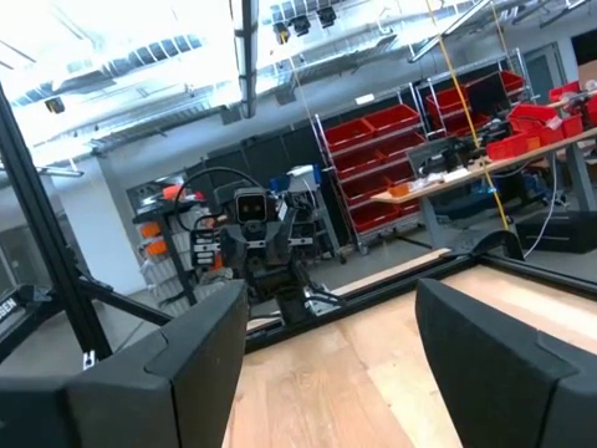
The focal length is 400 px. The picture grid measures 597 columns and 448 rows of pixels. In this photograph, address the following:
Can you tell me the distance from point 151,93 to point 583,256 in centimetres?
383.3

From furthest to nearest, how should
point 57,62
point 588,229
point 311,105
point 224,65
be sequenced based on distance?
point 311,105
point 224,65
point 57,62
point 588,229

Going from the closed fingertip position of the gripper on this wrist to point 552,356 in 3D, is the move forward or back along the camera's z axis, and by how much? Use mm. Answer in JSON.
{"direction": "back", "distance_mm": 45}

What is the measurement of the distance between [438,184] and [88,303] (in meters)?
2.143

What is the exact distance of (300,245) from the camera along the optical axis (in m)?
0.611

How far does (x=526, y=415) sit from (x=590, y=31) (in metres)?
5.800

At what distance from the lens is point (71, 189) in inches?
177.07

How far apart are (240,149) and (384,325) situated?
138.72 inches

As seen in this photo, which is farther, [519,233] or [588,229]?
[519,233]

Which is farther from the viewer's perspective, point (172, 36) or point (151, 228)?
point (172, 36)

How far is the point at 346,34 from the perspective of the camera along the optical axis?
4.079 metres

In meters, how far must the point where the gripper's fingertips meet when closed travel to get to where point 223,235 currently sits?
0.457

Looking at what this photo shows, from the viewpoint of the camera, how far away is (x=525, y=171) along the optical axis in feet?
11.751

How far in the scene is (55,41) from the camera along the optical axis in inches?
128.70

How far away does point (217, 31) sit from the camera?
11.733 feet

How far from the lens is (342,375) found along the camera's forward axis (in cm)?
52.5

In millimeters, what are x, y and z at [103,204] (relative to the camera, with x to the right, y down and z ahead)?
(-2226, -220, 4533)

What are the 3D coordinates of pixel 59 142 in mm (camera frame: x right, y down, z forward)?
(-2536, -862, 4178)

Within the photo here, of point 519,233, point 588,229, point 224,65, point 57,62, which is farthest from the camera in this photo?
point 224,65

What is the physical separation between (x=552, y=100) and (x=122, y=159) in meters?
4.161

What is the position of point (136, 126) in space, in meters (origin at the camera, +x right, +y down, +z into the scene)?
(-1.760, -1.057, 4.307)

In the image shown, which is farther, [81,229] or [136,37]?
[81,229]

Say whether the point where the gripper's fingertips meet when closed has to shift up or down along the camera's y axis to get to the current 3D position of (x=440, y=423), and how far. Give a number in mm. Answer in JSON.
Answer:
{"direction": "down", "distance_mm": 169}

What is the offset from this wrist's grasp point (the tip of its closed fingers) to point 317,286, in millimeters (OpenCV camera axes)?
(29, 104, 680)

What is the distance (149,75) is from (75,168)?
1.554m

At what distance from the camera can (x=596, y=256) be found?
238.2cm

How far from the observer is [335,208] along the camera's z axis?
394.7 centimetres
